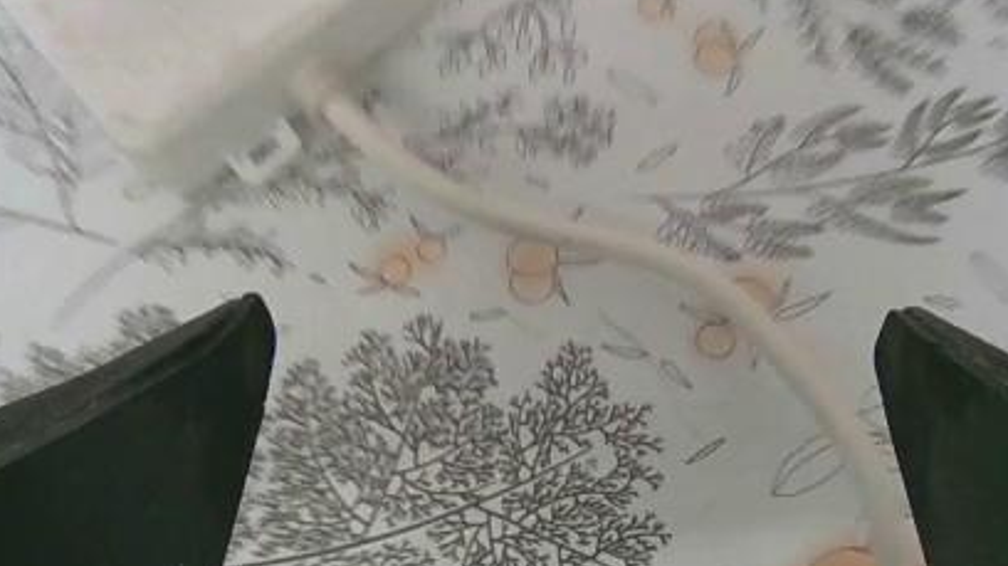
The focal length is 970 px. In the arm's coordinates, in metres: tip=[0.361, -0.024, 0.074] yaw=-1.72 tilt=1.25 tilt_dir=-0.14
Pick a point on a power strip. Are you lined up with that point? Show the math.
Power strip: pixel (179, 33)
Where the gripper would land, going straight down: (581, 402)
Gap right in the picture: about -0.083 m
Gap up in the picture: about 0.068 m
Picture right, in the arm's axes = (cos(yaw), sin(yaw)) = (cos(-1.72), sin(-1.72)) = (-0.149, -0.989)
Picture up, in the arm's axes = (-sin(yaw), cos(yaw)) = (0.989, -0.149)
Move = gap right * picture right + gap up * picture up = -0.083 * (-0.149, -0.989) + 0.068 * (0.989, -0.149) = (0.080, 0.072) m
New position = tip + move = (0.361, -0.024) + (0.080, 0.072) = (0.441, 0.048) m
Length of the move = sqrt(0.080^2 + 0.072^2) = 0.108 m
Lined up (within 0.02 m)? 0.108 >= 0.02, so no
